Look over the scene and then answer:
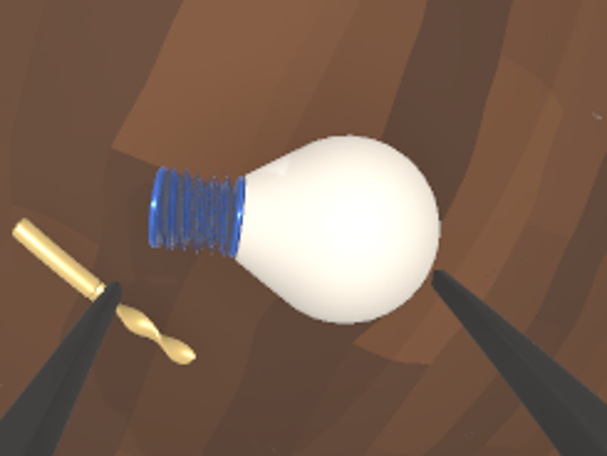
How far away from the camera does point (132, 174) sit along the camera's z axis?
0.487 ft

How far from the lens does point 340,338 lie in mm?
190

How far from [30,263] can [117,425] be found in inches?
3.79

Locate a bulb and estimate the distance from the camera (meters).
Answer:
[313, 226], 0.110 meters

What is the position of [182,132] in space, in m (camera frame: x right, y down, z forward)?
(-0.043, -0.034, 0.146)

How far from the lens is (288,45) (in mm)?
142

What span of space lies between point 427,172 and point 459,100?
0.03 m

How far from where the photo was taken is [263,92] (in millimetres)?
146

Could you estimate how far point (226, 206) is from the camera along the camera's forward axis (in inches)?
4.74

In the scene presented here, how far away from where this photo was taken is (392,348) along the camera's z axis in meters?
0.20

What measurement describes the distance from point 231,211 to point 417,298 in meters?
0.10

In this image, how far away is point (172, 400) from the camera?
0.19 m

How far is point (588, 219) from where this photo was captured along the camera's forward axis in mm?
195

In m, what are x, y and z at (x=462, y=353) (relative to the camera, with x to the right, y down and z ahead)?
(0.083, 0.065, 0.208)
